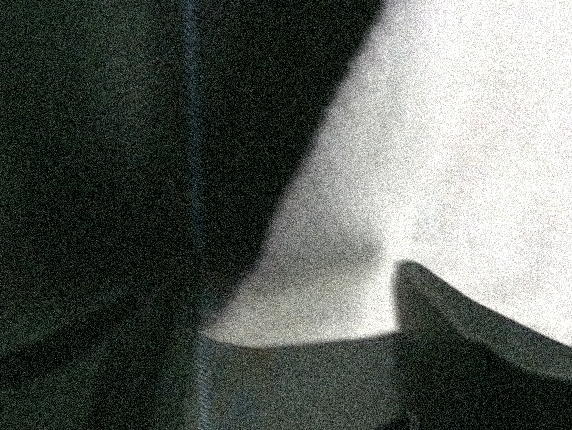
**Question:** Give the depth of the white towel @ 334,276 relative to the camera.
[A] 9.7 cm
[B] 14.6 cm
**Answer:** B

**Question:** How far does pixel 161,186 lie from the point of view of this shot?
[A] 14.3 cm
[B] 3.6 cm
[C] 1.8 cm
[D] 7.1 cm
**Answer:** A

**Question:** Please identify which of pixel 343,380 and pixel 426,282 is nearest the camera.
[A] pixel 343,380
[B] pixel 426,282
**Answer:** B

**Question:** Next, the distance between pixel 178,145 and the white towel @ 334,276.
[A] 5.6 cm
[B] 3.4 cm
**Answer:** A

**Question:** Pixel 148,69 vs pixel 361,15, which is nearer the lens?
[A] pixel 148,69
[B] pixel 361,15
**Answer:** A

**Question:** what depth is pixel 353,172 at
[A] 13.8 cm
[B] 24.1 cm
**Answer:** A

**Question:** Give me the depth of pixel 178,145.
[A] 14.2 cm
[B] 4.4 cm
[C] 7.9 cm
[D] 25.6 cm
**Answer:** A

